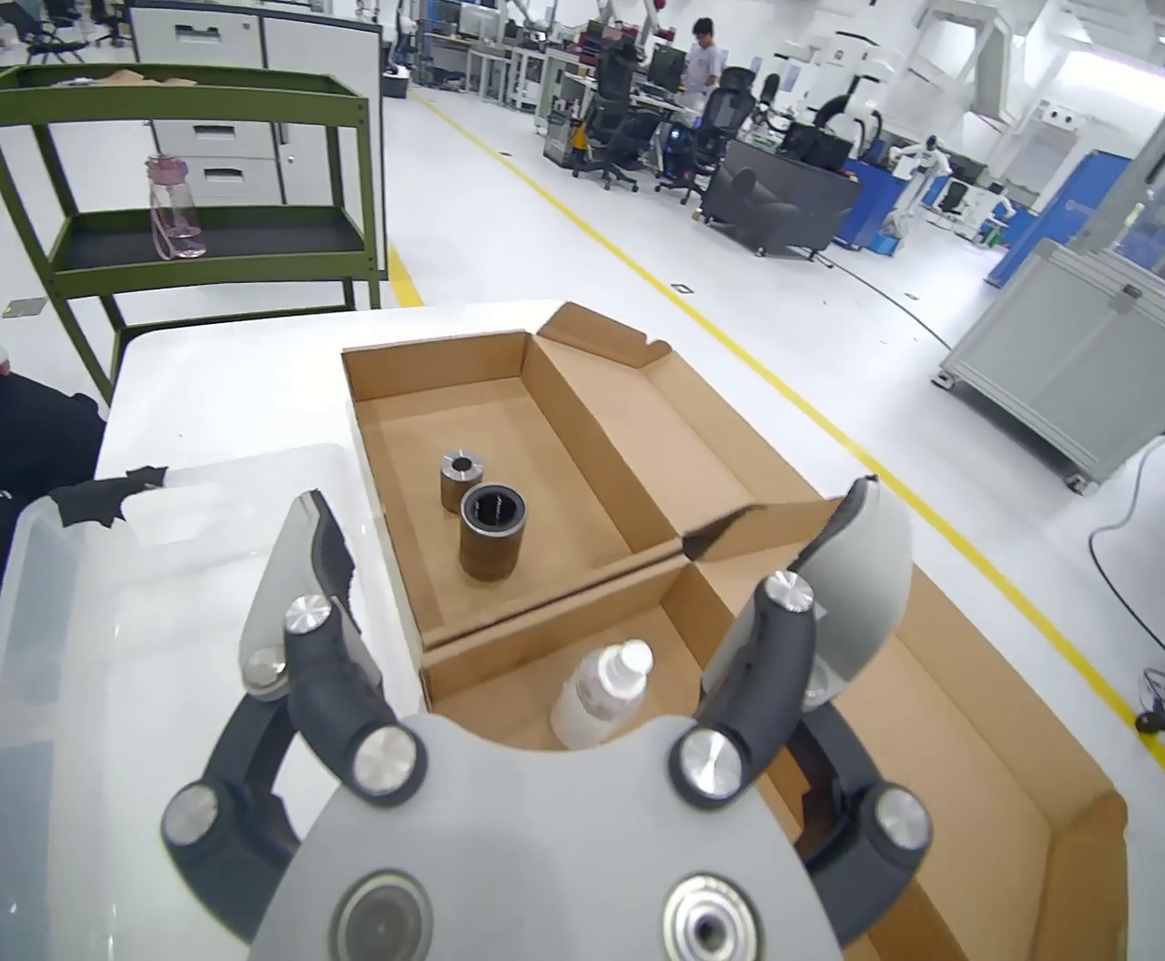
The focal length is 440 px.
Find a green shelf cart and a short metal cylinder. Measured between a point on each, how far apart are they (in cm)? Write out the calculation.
Green shelf cart: at (103, 255), depth ≈ 85.4 cm
Short metal cylinder: at (491, 511), depth ≈ 35.0 cm
Difference in the image plane ≈ 105.6 cm
Depth difference = 85.4 - 35.0 = 50.4 cm
Distance = sqrt(difference in the image plane^2 + depth difference^2) = sqrt(105.6^2 + 50.4^2) = 117.0 cm
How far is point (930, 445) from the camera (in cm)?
178.3
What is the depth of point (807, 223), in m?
2.883
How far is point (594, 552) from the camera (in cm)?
40.5
